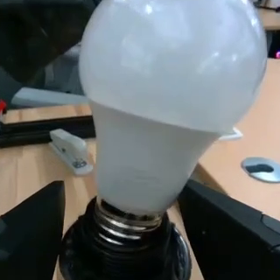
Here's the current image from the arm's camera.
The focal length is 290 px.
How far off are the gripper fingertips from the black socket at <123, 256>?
Around 2.5 cm, I'd say.

